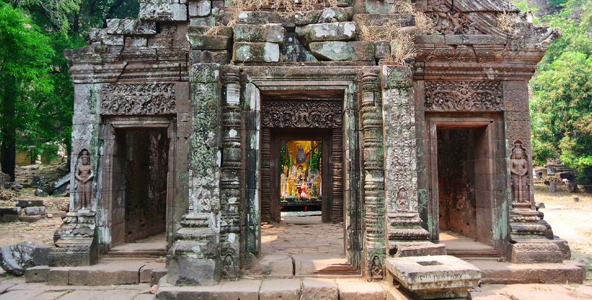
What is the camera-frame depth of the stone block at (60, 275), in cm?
581.2
